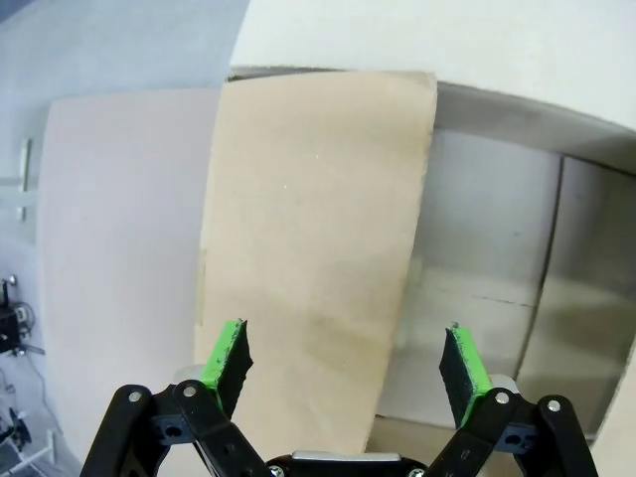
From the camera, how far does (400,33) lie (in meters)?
0.15

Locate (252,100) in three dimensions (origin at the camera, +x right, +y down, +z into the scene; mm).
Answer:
(-34, -74, 174)

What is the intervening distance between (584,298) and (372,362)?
0.21 meters

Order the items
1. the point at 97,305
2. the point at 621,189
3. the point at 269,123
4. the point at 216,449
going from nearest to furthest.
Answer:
1. the point at 216,449
2. the point at 269,123
3. the point at 621,189
4. the point at 97,305

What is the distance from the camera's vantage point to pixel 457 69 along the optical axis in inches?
5.81

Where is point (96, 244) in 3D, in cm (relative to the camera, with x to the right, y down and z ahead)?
(-25.7, 0.1, 36.6)

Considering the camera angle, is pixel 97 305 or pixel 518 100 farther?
pixel 97 305

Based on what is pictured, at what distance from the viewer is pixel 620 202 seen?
21.4 cm

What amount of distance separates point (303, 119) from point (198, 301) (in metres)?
0.12

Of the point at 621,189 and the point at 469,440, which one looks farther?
the point at 621,189

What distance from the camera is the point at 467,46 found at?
0.476ft

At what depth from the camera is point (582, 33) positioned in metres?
0.12

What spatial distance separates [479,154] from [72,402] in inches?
24.68

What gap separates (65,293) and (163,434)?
421mm

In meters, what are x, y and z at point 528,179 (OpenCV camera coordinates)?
(0.160, -0.049, 0.239)

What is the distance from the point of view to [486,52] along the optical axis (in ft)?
0.47

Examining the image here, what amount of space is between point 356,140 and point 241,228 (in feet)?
0.25

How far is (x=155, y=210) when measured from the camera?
0.34 metres

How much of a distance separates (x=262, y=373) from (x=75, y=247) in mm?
345

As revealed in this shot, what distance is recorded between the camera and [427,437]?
0.883ft

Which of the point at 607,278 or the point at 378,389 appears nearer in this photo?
the point at 378,389

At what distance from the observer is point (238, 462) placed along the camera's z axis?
0.07 meters

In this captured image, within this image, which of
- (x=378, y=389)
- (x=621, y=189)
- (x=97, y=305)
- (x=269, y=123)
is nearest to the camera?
(x=378, y=389)
